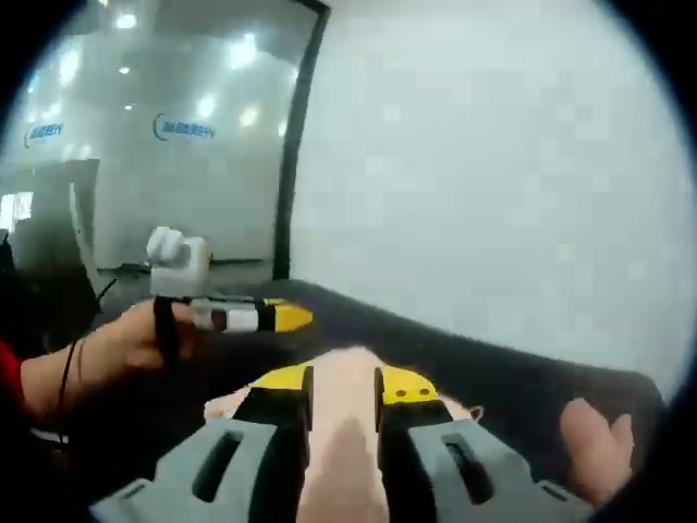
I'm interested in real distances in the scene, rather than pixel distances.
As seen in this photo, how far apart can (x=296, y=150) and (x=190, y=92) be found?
51.2 centimetres

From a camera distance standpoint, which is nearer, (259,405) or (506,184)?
(259,405)

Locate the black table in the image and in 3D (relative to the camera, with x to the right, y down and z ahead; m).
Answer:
(512, 376), at (0.266, 0.187, 0.265)

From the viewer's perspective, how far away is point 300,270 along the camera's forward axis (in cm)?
85.6

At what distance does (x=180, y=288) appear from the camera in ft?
0.596

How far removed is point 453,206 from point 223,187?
2.401ft

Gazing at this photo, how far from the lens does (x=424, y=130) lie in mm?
487

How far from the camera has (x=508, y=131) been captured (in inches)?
13.54

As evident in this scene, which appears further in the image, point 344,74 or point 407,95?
point 344,74

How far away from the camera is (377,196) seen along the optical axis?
601 millimetres

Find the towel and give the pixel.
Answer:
(343, 371)

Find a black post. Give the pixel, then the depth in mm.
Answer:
(294, 131), 830 mm

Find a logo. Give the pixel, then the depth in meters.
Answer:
[183,128], 0.537 meters

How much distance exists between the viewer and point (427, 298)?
0.515 meters

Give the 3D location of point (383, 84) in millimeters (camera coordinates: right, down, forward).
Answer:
(114, -544, 553)

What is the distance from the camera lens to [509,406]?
197 millimetres

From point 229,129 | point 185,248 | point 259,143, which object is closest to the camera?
point 185,248

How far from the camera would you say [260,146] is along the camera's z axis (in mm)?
774

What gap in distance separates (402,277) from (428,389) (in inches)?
19.48

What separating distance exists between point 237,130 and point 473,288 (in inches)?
35.48

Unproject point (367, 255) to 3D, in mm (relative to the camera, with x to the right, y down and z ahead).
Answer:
(57, -14, 637)
